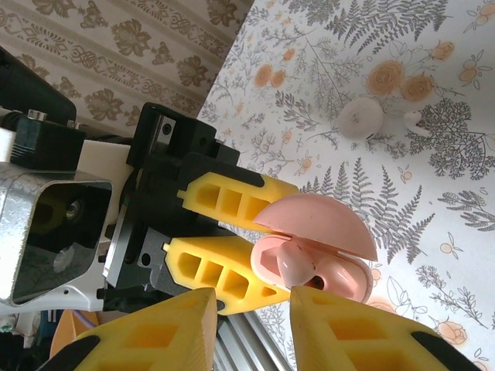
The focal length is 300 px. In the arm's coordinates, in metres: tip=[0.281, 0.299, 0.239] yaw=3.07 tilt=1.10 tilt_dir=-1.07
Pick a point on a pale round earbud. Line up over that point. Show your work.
Pale round earbud: pixel (296, 267)
Spot straight below the gripper: (459, 304)
Error right in the picture ≈ 0.000 m
Error up in the picture ≈ 0.012 m
Picture right, in the arm's axes = (cos(yaw), sin(yaw)) = (cos(3.07), sin(3.07)) = (-0.997, 0.072)
Picture up, in the arm's axes = (-sin(yaw), cos(yaw)) = (-0.072, -0.997)
Move = error right × picture right + error up × picture up = 0.000 × (-0.997, 0.072) + 0.012 × (-0.072, -0.997) = (-0.001, -0.012) m
New position = tip + move = (0.281, 0.299) + (-0.001, -0.012) = (0.280, 0.287) m
Length of the move = √((-0.001)² + (-0.012)²) = 0.012 m
Lined up before moving (within 0.02 m)? 0.012 < 0.02, so yes
